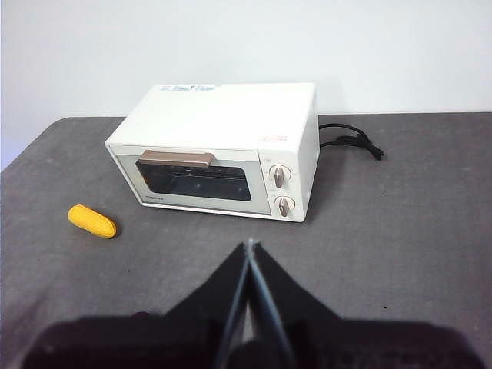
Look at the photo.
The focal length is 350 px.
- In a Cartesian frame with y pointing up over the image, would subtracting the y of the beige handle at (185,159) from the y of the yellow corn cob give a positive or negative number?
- Negative
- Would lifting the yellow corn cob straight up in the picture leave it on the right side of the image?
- No
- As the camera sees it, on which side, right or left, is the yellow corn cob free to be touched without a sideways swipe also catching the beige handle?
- Left
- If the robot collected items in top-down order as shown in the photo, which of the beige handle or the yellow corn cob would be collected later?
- The yellow corn cob
